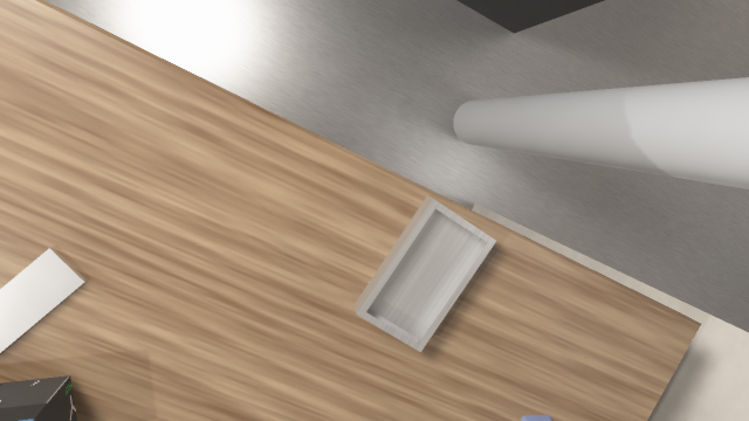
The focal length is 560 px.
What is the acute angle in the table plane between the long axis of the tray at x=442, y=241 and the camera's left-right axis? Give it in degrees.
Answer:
Roughly 56 degrees
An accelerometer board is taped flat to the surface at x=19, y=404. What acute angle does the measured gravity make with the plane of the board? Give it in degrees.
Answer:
Roughly 0 degrees
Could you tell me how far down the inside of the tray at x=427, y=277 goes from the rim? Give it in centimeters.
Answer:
Roughly 1.1 cm
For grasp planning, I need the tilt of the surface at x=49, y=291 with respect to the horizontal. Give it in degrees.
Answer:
Roughly 0 degrees
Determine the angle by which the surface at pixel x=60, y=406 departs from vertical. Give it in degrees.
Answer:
Roughly 0 degrees
